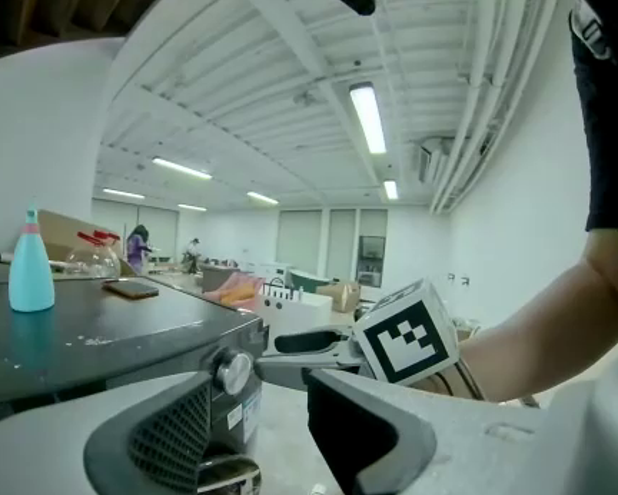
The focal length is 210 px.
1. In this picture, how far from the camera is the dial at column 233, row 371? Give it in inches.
10.7 in
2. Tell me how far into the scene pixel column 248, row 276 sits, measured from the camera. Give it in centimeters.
321.8 cm
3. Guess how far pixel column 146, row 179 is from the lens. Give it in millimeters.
4286 mm
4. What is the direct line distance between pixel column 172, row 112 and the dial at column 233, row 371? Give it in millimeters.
3156 mm
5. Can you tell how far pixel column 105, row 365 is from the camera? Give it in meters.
0.138 m
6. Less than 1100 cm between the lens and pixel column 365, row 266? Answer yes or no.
Yes
